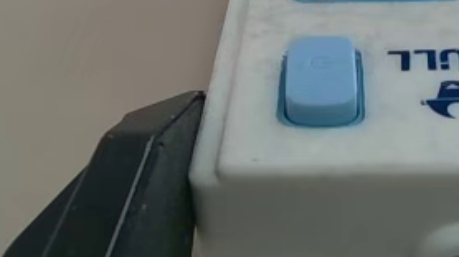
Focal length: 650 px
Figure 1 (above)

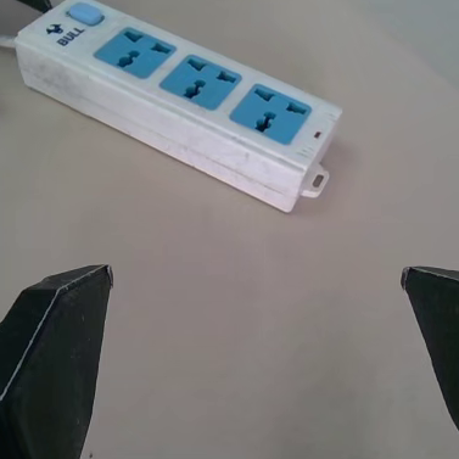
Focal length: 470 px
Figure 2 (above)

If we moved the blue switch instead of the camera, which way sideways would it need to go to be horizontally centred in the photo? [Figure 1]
Left
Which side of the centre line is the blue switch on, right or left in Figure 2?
Left
